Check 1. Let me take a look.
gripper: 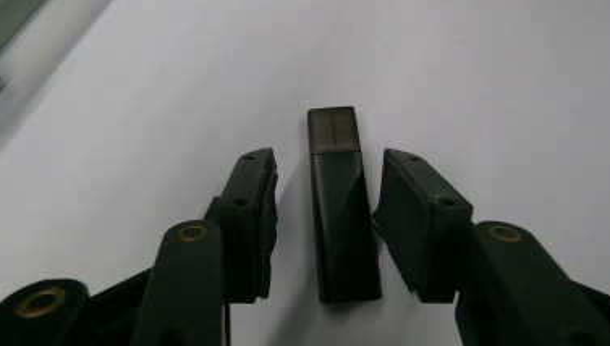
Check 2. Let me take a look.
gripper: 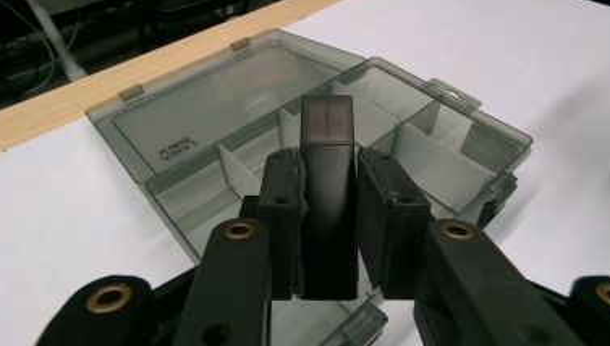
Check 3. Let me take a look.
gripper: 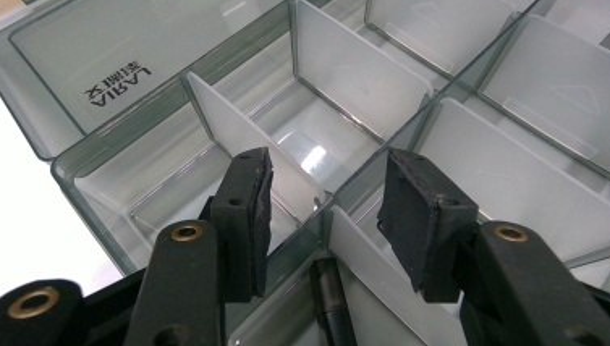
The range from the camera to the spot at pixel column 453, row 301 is 6.9 centimeters.
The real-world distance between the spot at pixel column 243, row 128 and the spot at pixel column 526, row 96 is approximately 11.5 centimeters.
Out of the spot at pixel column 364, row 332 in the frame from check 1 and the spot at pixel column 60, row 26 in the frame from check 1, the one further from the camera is the spot at pixel column 60, row 26 in the frame from check 1.
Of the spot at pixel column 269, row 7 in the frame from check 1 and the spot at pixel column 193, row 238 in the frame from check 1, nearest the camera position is the spot at pixel column 193, row 238 in the frame from check 1.
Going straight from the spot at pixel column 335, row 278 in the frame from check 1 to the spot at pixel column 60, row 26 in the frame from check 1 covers 13.5 centimeters.
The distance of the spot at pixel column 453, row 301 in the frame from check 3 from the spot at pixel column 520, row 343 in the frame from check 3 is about 2.5 centimeters.
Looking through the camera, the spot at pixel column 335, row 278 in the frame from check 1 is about 10.2 centimeters away.
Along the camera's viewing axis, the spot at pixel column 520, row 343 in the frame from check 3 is 4.5 centimeters out.
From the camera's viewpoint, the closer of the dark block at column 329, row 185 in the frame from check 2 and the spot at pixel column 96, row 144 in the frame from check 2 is the dark block at column 329, row 185 in the frame from check 2.
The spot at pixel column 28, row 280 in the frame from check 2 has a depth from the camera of 20.5 centimeters.
